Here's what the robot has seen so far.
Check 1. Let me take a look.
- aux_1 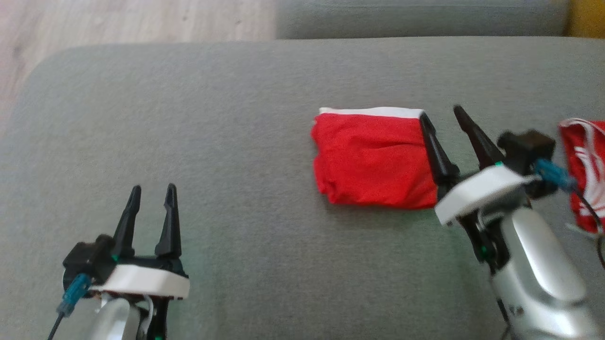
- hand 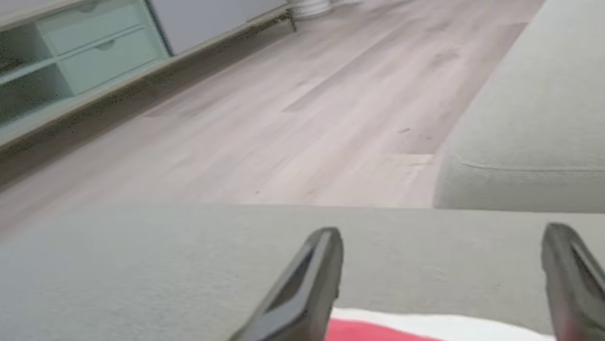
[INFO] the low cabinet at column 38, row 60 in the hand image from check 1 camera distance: 7.0 feet
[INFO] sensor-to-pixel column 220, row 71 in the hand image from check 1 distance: 8.9 feet
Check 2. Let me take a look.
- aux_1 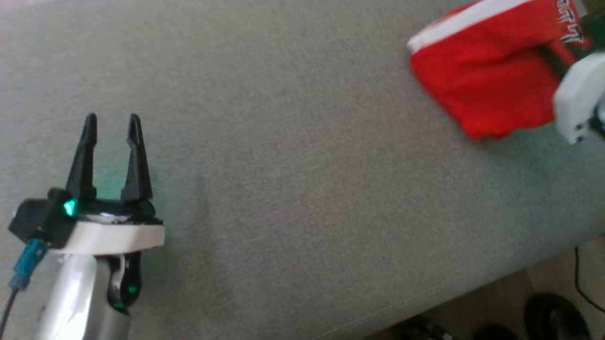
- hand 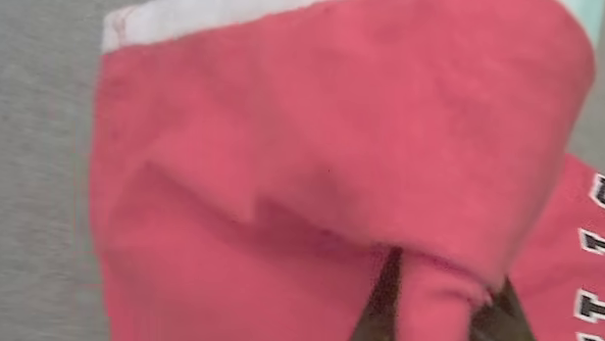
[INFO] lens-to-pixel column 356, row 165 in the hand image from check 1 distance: 4.4 feet
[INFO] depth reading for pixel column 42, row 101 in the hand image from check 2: 0.7 feet
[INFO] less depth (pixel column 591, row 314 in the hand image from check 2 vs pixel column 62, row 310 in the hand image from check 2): Pixel column 62, row 310 in the hand image from check 2
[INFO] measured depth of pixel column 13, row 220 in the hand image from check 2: 0.7 feet
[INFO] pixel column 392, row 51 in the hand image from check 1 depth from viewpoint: 7.3 feet
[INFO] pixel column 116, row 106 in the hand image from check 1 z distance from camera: 8.7 feet
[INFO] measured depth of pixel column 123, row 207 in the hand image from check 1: 2.0 feet
